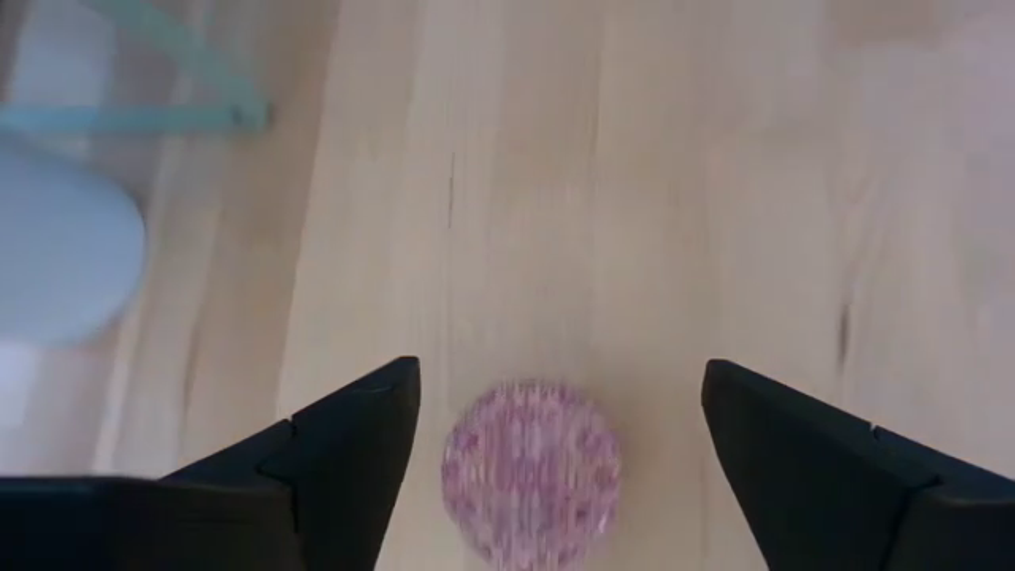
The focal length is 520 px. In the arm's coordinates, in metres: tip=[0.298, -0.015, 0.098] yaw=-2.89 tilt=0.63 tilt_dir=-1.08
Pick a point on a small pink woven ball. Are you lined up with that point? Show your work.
Small pink woven ball: pixel (533, 422)
Going straight down, the gripper lands at: (580, 401)
Offset right in the picture: about -0.017 m
Offset up in the picture: about -0.008 m
Picture right, in the arm's axes = (cos(yaw), sin(yaw)) = (cos(-2.89), sin(-2.89)) = (-0.969, -0.249)
Picture up, in the arm's axes = (-sin(yaw), cos(yaw)) = (0.249, -0.969)
Move = offset right * picture right + offset up * picture up = -0.017 * (-0.969, -0.249) + (-0.008) * (0.249, -0.969) = (0.014, 0.012) m
New position = tip + move = (0.298, -0.015) + (0.014, 0.012) = (0.312, -0.003) m
Length of the move = sqrt(0.014^2 + 0.012^2) = 0.018 m
Lined up (within 0.02 m)? 0.018 < 0.02, so yes
